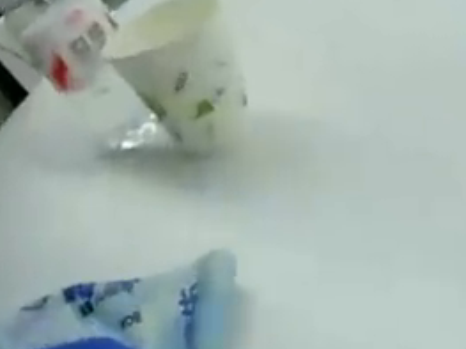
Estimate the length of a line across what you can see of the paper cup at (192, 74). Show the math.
Actual span ≈ 5.5 cm
Opposite edges: (142, 100), (234, 54)
Span in pixels = √((234 − 142)² + (100 − 54)²) = 103 px
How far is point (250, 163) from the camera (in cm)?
21.1
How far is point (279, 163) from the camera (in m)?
0.202
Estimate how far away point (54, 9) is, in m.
0.185
